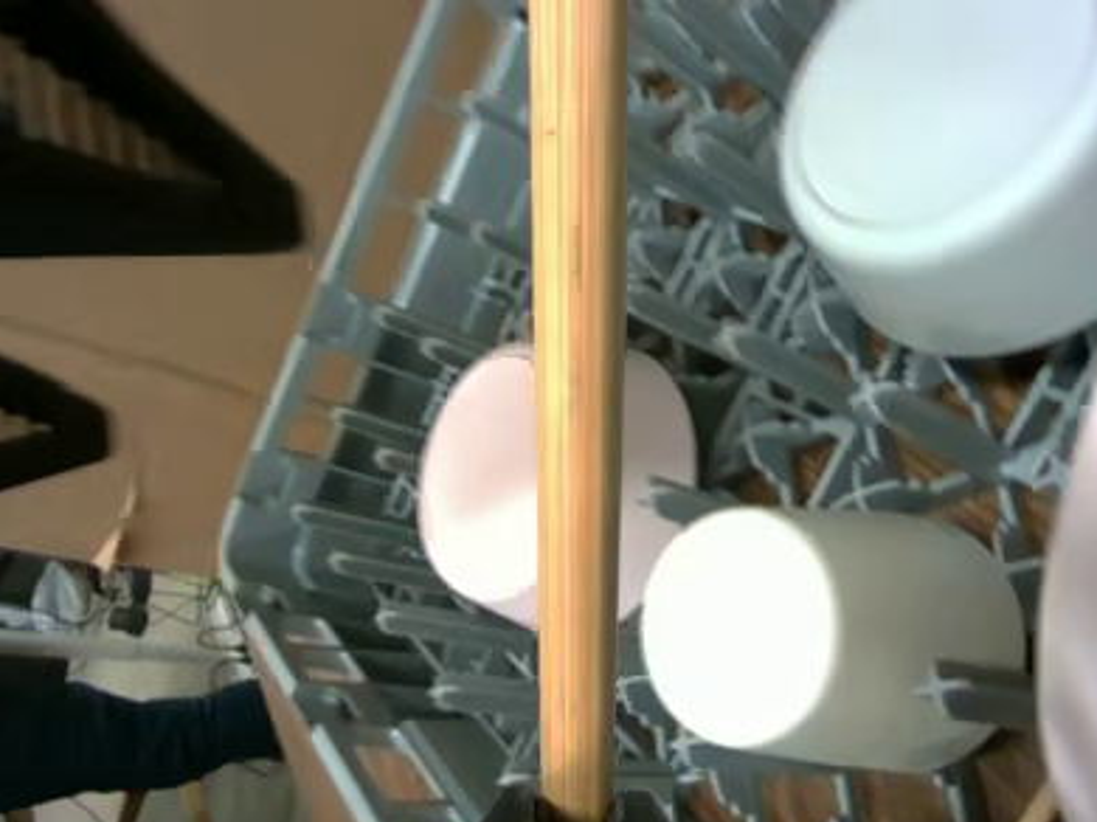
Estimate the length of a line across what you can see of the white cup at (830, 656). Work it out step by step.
True size ≈ 5.9 cm
Edge pixels: (821, 760), (844, 514)
Apparent size = √((844 - 821)² + (760 - 514)²) = 247 px
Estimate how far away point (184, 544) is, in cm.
64.2
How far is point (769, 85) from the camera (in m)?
0.36
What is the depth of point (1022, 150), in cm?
21.0
